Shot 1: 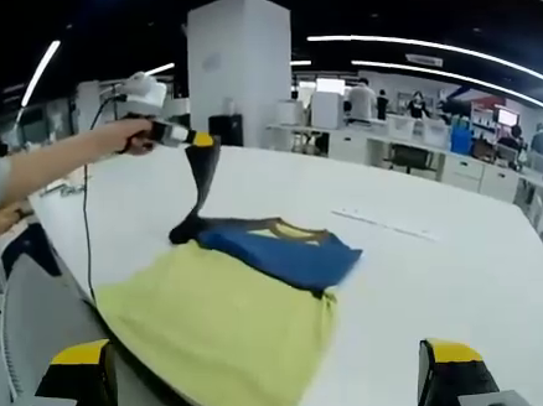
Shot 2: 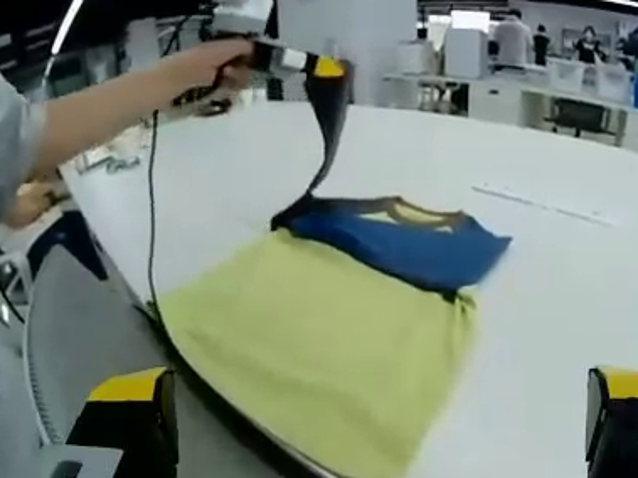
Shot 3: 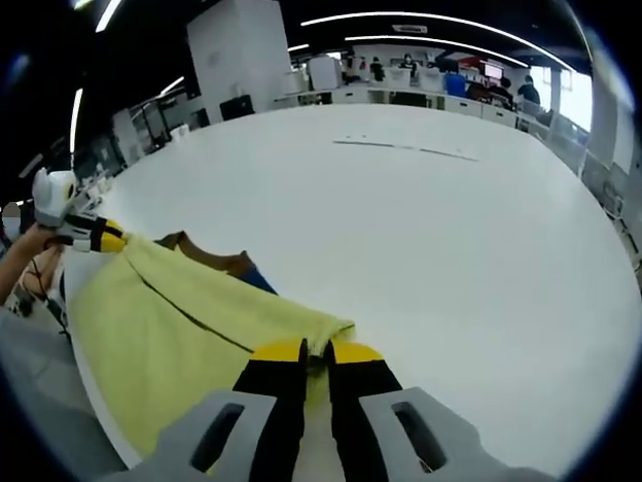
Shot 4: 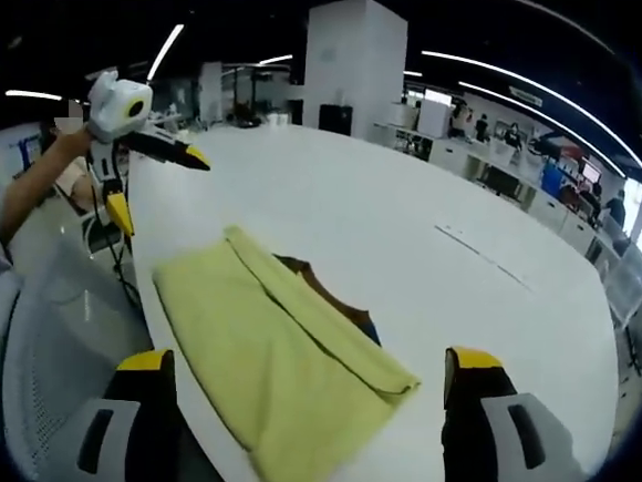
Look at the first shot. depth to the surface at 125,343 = 28.6 cm
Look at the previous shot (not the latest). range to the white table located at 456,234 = 18.2 cm
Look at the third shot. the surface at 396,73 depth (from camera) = 158.9 cm
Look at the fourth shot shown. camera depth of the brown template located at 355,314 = 28.2 cm
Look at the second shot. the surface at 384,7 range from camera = 280.1 cm
